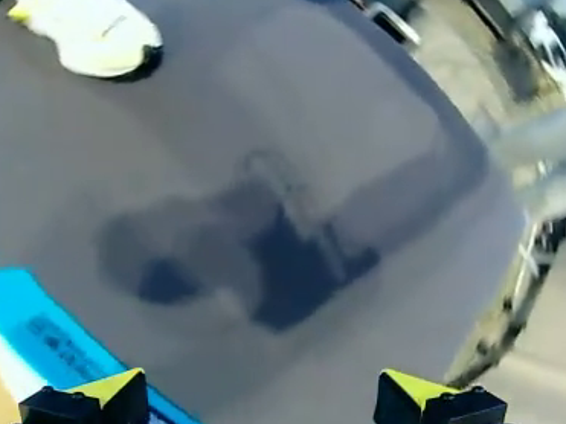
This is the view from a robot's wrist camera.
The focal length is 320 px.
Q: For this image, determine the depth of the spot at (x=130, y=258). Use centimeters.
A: About 35.2 centimeters.
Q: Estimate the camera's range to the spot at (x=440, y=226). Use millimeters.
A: Its depth is about 465 millimeters.
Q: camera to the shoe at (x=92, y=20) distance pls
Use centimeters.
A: 28.6 centimeters or so.
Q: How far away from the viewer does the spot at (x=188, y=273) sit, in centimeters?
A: Its depth is about 36.8 centimeters.
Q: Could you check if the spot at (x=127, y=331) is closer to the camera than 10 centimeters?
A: No.
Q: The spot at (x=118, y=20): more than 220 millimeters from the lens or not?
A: Yes.
